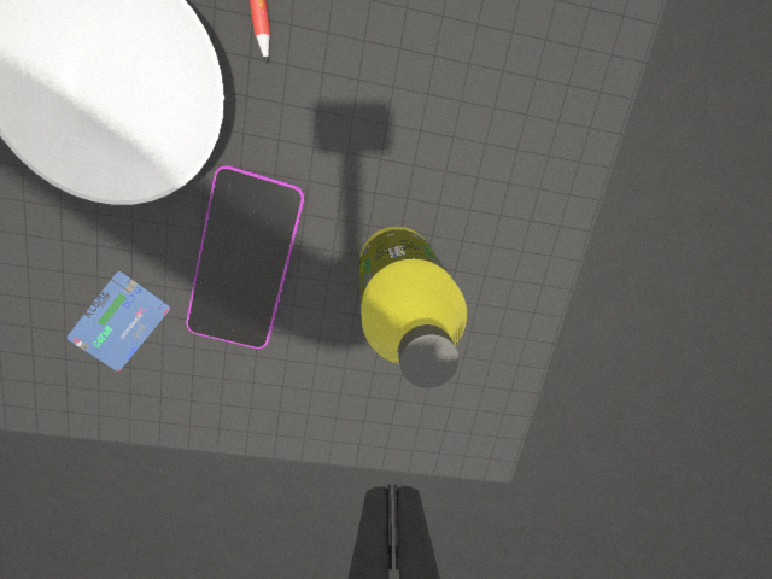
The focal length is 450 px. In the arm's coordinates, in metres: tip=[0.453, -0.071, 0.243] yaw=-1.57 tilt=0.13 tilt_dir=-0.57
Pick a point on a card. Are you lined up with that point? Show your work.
Card: at (118, 321)
Going straight down, the gripper lands at: (371, 301)
Gap right in the image ≈ -0.227 m
Gap up in the image ≈ -0.058 m
Image right, in the arm's axes = (cos(yaw), sin(yaw)) = (cos(-1.57), sin(-1.57)) = (0.001, -1.000)
Image up, in the arm's axes = (-sin(yaw), cos(yaw)) = (1.000, 0.001)
Move = gap right × image right + gap up × image up = -0.227 × (0.001, -1.000) + (-0.058) × (1.000, 0.001) = (-0.058, 0.227) m
New position = tip + move = (0.453, -0.071) + (-0.058, 0.227) = (0.395, 0.156) m
Length of the move = √((-0.058)² + 0.227²) = 0.234 m
Lined up (within 0.02 m)? 0.234 ≥ 0.02, so no
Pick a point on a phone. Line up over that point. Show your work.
Phone: at (244, 256)
Going straight down, the gripper lands at: (371, 301)
Gap right in the image ≈ -0.106 m
Gap up in the image ≈ -0.001 m
Image right, in the arm's axes = (cos(yaw), sin(yaw)) = (cos(-1.57), sin(-1.57)) = (0.001, -1.000)
Image up, in the arm's axes = (-sin(yaw), cos(yaw)) = (1.000, 0.001)
Move = gap right × image right + gap up × image up = -0.106 × (0.001, -1.000) + (-0.001) × (1.000, 0.001) = (-0.001, 0.106) m
New position = tip + move = (0.453, -0.071) + (-0.001, 0.106) = (0.452, 0.035) m
Length of the move = √((-0.001)² + 0.106²) = 0.106 m
Lined up before the move (within 0.02 m)? 0.106 ≥ 0.02, so no
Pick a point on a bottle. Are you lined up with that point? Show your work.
Bottle: at (410, 306)
Going straight down, the gripper lands at: (371, 301)
Gap right in the image ≈ 0.021 m
Gap up in the image ≈ 0.003 m
Image right, in the arm's axes = (cos(yaw), sin(yaw)) = (cos(-1.57), sin(-1.57)) = (0.001, -1.000)
Image up, in the arm's axes = (-sin(yaw), cos(yaw)) = (1.000, 0.001)
Move = gap right × image right + gap up × image up = 0.021 × (0.001, -1.000) + 0.003 × (1.000, 0.001) = (0.003, -0.021) m
New position = tip + move = (0.453, -0.071) + (0.003, -0.021) = (0.456, -0.092) m
Length of the move = √(0.003² + (-0.021)²) = 0.021 m
Lined up (within 0.02 m)? 0.021 ≥ 0.02, so no
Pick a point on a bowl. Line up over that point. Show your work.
Bowl: at (109, 94)
Going straight down, the gripper lands at: (371, 301)
Gap right in the image ≈ -0.194 m
Gap up in the image ≈ 0.131 m
Image right, in the arm's axes = (cos(yaw), sin(yaw)) = (cos(-1.57), sin(-1.57)) = (0.001, -1.000)
Image up, in the arm's axes = (-sin(yaw), cos(yaw)) = (1.000, 0.001)
Move = gap right × image right + gap up × image up = -0.194 × (0.001, -1.000) + 0.131 × (1.000, 0.001) = (0.131, 0.194) m
New position = tip + move = (0.453, -0.071) + (0.131, 0.194) = (0.584, 0.123) m
Length of the move = √(0.131² + 0.194²) = 0.234 m
Lined up before the move (within 0.02 m)? 0.234 ≥ 0.02, so no
